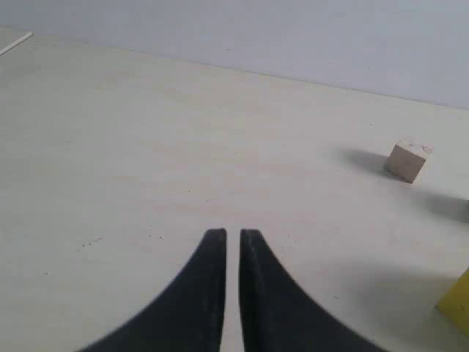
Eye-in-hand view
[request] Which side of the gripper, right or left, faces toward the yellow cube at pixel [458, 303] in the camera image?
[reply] right
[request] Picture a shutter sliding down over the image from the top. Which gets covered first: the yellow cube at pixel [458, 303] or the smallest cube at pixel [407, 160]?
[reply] the smallest cube
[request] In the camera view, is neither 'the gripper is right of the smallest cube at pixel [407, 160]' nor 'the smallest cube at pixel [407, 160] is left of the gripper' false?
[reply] no
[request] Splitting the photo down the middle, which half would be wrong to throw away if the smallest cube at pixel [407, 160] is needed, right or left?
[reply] right
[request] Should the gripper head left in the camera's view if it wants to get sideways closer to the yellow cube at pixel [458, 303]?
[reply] no
